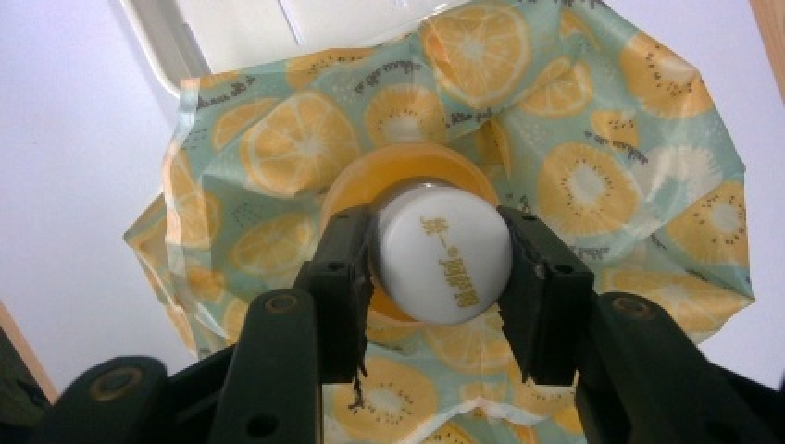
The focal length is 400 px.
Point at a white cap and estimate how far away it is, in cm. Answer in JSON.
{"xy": [443, 248], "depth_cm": 9.0}
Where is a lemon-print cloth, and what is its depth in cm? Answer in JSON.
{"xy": [532, 84], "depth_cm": 19.4}
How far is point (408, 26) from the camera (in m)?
0.240
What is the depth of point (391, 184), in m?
0.123
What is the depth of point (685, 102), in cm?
17.6
